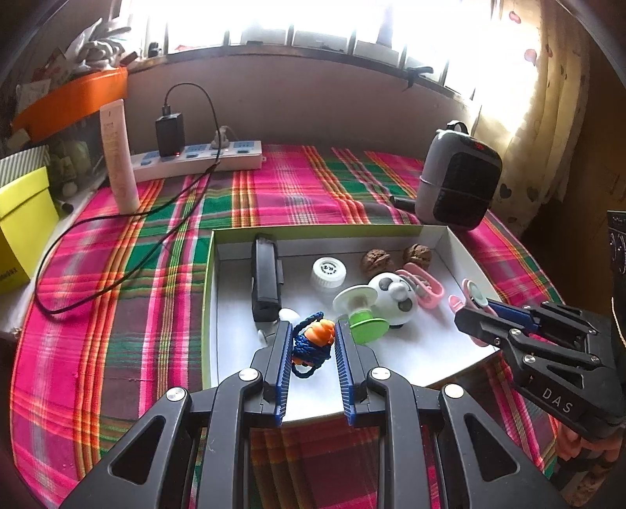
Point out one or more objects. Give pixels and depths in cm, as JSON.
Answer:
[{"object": "white round cap", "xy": [328, 272], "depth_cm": 18.5}, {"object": "plaid tablecloth", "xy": [117, 313], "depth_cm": 15.0}, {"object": "white panda-faced toy", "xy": [393, 298], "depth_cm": 17.7}, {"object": "pink clip", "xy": [426, 288], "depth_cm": 19.0}]

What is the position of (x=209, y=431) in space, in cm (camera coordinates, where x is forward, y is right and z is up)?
(5.0, -2.8, -4.5)

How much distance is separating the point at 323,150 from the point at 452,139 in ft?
0.918

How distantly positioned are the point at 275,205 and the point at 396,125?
0.452 metres

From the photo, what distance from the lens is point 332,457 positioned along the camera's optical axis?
11.1cm

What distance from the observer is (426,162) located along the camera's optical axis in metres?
0.252

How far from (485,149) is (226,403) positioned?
13.49 inches

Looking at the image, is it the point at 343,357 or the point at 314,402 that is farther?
the point at 314,402

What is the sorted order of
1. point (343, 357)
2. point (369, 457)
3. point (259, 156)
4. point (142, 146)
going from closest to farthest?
point (343, 357), point (369, 457), point (259, 156), point (142, 146)

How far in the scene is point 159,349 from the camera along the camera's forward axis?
140 millimetres

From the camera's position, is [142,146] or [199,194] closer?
[199,194]

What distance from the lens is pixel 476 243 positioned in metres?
0.292

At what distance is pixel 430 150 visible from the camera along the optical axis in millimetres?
242

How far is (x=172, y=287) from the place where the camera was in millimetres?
178

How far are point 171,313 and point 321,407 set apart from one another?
5.11 inches

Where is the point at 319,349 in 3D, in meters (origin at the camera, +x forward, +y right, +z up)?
(0.108, 0.003, -0.039)

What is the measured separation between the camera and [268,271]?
0.168 metres

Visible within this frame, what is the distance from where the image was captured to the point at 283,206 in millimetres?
272
